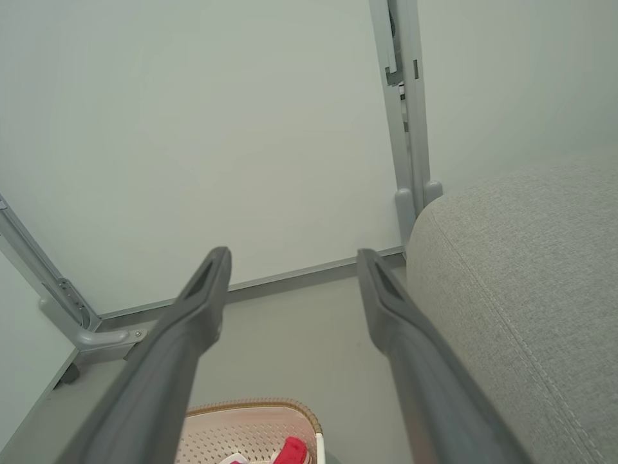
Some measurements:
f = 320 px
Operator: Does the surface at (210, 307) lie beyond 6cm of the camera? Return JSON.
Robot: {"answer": true}
